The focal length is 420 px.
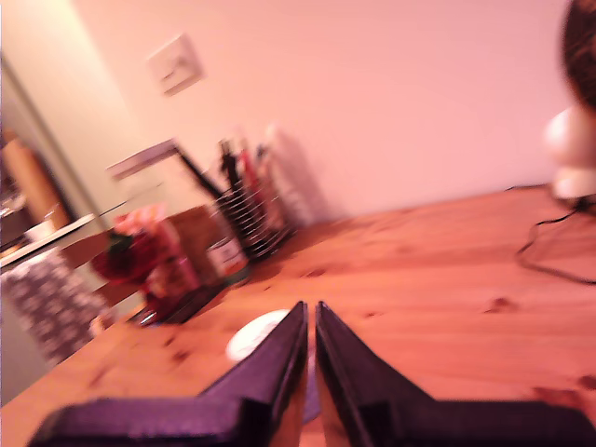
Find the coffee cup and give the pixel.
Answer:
(256, 338)

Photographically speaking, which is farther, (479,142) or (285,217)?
(285,217)

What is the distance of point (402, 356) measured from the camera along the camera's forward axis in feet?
1.416

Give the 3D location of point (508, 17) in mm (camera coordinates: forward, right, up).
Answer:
(584, 281, 284)

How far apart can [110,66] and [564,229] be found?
1.087 meters

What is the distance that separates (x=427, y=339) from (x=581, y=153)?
30.9 centimetres

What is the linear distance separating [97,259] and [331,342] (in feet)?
2.578

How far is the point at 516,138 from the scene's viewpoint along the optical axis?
2.157ft

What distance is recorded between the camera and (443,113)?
2.290 feet

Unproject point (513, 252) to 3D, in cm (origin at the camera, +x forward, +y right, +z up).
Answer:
(51.9, 25.6, -3.6)

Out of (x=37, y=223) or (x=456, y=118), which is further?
(x=37, y=223)

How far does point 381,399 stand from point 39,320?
4.145 ft

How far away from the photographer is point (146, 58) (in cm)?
101.4

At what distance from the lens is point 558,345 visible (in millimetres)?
361

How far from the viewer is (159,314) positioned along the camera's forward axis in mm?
815

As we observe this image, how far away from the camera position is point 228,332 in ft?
2.090

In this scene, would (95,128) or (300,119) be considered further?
(95,128)

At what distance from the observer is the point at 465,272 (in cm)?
52.4
